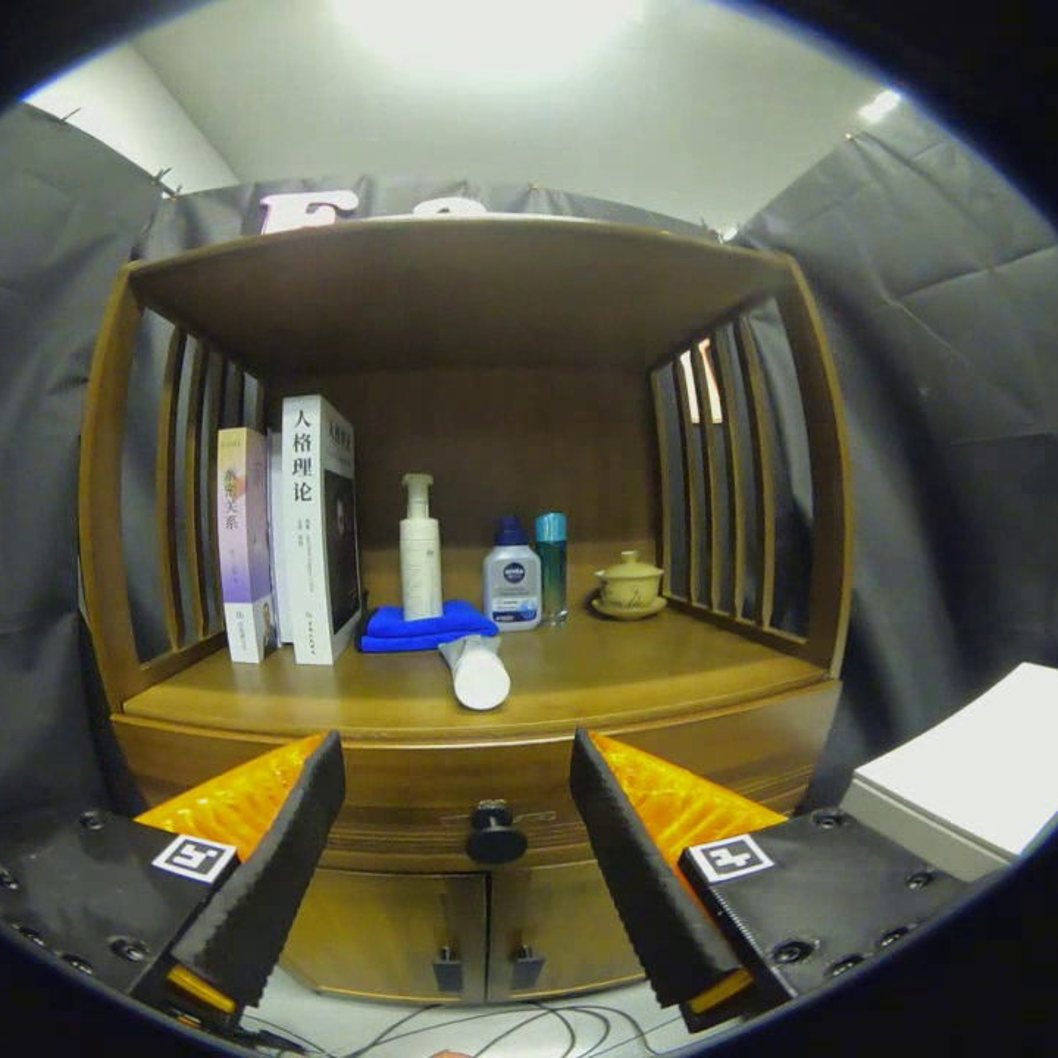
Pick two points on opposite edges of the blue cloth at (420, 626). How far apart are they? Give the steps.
Real size ≈ 11.9 cm
Edges: (365, 632), (487, 619)
Size in pixels = sqrt((487 - 365)^2 + (632 - 619)^2) = 123 px
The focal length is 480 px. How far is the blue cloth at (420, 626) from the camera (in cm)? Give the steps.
Distance from the camera = focal length * real size / size in pixels = 480 * 11.9 / 123 = 46.4 cm
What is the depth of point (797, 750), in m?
0.27
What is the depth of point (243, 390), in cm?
51.4
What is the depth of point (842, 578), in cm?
27.4
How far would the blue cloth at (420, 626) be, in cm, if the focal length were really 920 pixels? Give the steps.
Distance from the camera = focal length * real size / size in pixels = 920 * 11.9 / 123 = 89.0 cm
